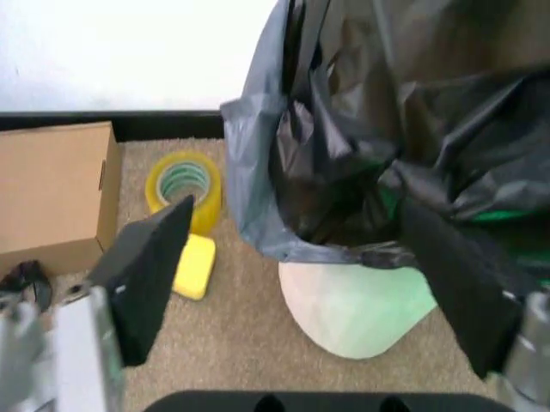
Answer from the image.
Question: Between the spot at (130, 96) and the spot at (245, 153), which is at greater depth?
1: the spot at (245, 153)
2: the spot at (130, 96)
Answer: 2

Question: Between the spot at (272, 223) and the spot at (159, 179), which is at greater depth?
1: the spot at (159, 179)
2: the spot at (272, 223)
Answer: 1

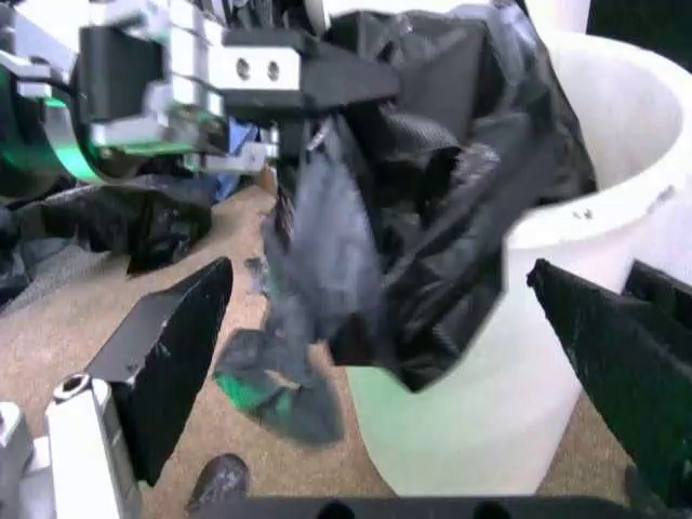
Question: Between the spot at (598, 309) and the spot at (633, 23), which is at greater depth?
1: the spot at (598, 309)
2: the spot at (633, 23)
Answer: 2

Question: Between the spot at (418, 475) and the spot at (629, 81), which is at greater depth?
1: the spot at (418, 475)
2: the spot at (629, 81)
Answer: 1

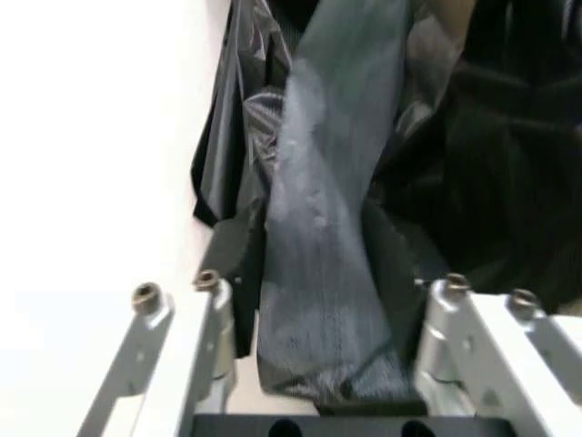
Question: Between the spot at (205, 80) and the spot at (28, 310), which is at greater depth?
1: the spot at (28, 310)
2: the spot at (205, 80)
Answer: 2

